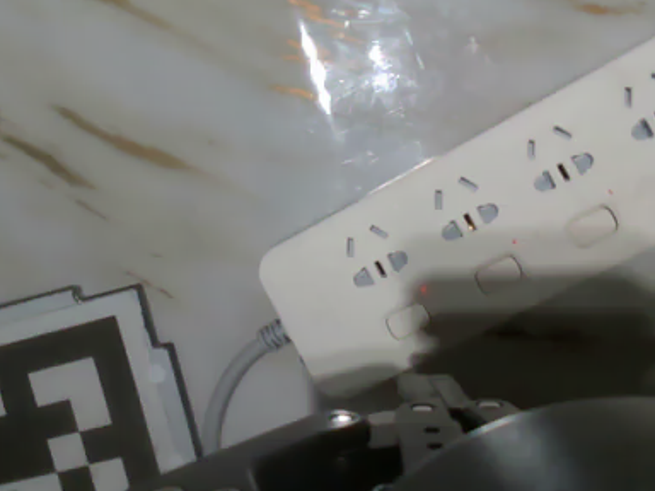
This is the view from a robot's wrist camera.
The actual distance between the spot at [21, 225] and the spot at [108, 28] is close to 74 millimetres.
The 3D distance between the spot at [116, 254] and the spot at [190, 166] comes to 40 millimetres.
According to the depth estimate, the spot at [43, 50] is 255 millimetres from the camera.
